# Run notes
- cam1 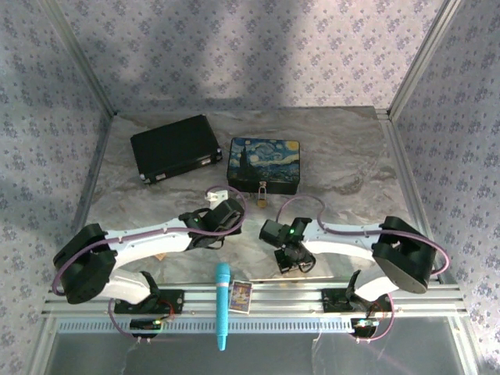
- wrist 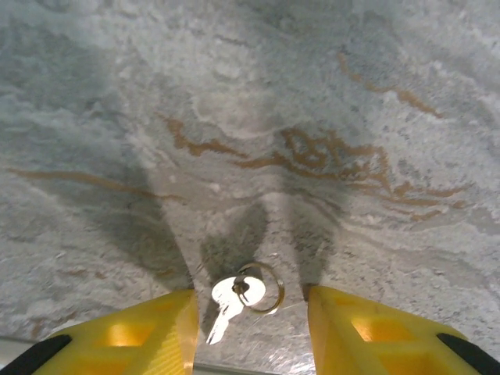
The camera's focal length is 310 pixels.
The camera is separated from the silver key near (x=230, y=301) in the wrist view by 9.2cm.
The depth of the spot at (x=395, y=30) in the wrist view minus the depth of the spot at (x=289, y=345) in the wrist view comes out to -4.2cm.
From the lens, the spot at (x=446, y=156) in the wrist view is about 7.3cm away.
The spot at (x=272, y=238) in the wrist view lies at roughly 8.4cm from the camera.
